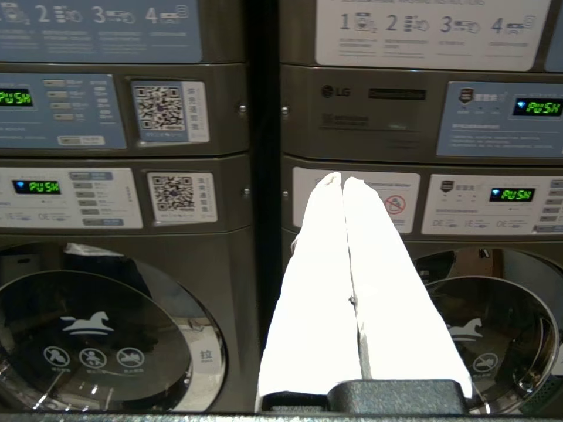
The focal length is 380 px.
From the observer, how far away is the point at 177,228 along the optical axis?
0.650 meters

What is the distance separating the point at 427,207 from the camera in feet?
1.954

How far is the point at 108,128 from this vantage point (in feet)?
1.865

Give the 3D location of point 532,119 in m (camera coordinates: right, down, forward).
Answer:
(0.354, -0.129, 0.521)

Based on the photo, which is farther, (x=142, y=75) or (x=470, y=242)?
(x=470, y=242)

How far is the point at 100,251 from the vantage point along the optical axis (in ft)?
2.238

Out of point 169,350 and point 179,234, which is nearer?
point 179,234

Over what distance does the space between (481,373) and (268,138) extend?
2.134ft

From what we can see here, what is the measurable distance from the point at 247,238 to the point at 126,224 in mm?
198

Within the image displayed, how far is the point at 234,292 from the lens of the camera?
0.724 meters

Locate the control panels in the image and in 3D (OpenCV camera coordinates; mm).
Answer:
[542, 119], at (367, -129, 520)

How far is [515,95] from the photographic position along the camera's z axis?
0.507 metres

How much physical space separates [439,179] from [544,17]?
0.241 m

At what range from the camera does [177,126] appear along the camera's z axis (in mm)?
571

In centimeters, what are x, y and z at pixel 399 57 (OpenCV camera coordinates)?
(15.5, -20.1, 49.8)

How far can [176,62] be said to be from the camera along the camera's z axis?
1.736 feet

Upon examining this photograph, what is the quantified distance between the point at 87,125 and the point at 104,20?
0.475 feet

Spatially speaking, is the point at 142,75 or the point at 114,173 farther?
the point at 114,173
